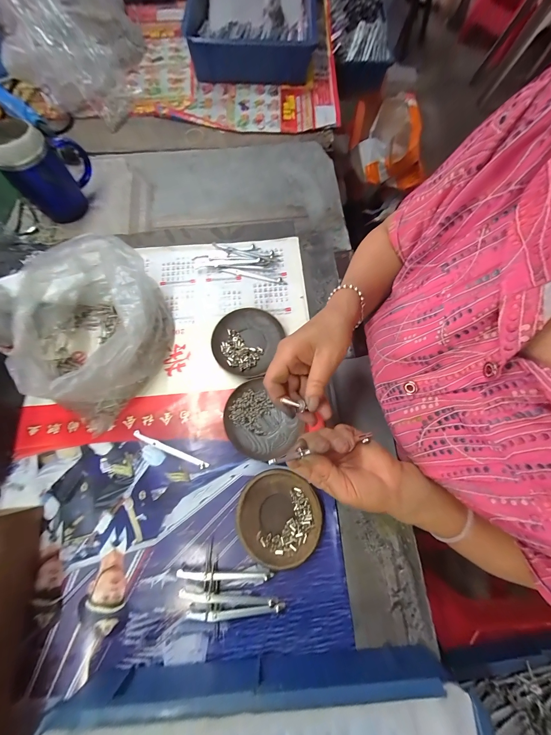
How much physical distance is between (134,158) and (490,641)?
1.133 meters

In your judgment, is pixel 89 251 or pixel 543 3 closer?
pixel 89 251

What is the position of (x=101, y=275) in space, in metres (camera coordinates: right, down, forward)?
(-0.276, -0.145, 0.419)

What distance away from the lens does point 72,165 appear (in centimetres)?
52.2

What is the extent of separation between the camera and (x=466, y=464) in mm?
241

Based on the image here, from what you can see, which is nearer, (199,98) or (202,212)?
(202,212)

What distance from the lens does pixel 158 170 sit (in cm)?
54.1

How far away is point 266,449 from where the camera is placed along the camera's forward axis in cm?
38.0

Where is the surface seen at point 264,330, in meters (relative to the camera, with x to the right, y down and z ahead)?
(-0.018, -0.059, 0.430)

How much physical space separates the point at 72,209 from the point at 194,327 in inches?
12.61

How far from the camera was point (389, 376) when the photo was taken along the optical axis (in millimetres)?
310

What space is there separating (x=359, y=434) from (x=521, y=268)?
0.640 ft

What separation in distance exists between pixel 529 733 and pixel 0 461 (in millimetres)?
826

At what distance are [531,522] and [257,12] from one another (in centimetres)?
103.0

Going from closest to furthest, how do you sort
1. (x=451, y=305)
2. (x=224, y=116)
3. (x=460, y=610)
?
(x=451, y=305)
(x=460, y=610)
(x=224, y=116)

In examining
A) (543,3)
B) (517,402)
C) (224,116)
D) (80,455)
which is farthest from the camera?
(543,3)

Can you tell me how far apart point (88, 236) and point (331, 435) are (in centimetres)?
42.3

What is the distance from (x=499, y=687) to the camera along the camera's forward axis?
39.0 centimetres

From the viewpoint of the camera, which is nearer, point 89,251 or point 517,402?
point 517,402

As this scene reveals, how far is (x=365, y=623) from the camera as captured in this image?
1.070 ft

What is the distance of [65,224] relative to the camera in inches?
19.66

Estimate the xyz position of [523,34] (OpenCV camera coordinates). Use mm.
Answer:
(1129, -1516, 1204)

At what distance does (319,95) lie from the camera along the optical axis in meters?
0.594
